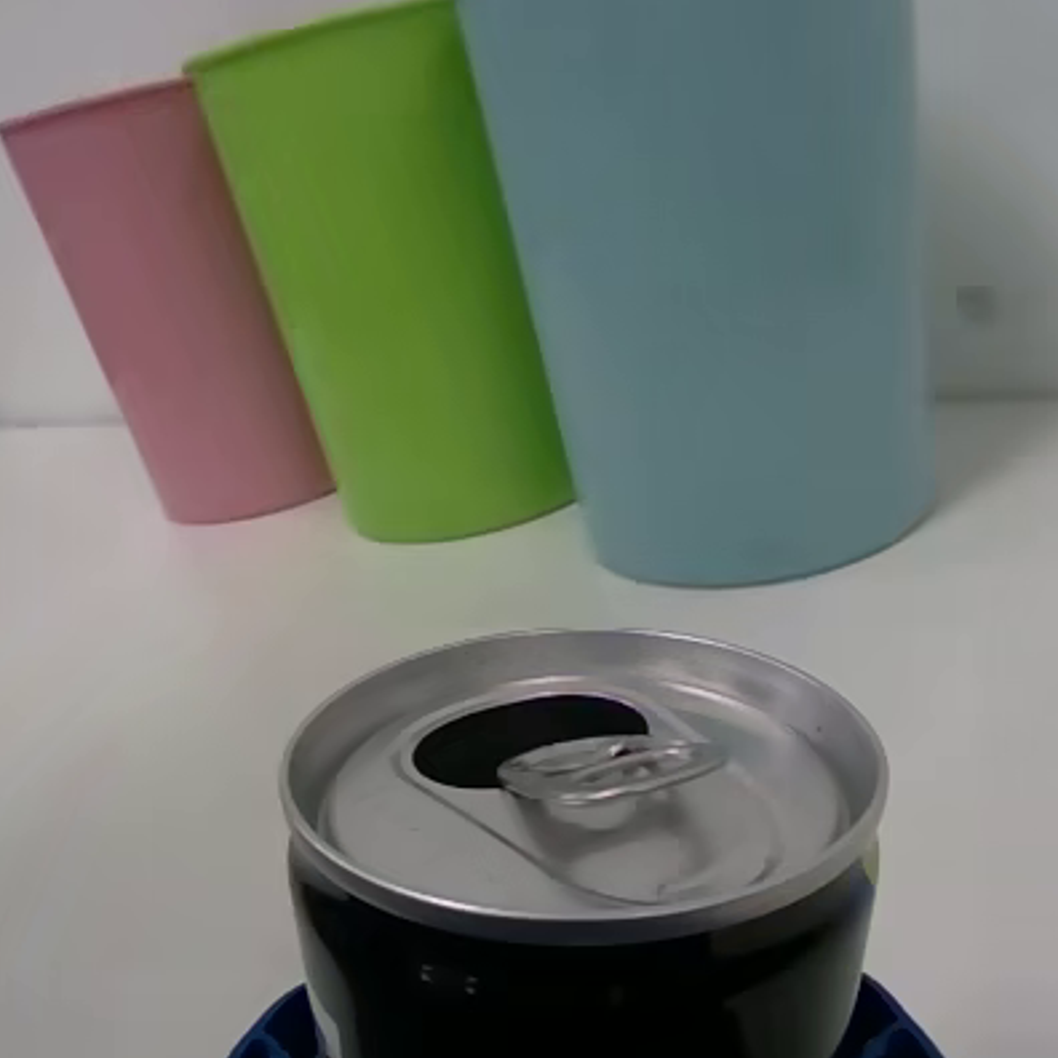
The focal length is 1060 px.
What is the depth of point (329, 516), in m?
0.569
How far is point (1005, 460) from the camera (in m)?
0.453
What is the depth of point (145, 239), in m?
0.523
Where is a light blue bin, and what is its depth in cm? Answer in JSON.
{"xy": [712, 166], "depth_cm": 32.7}
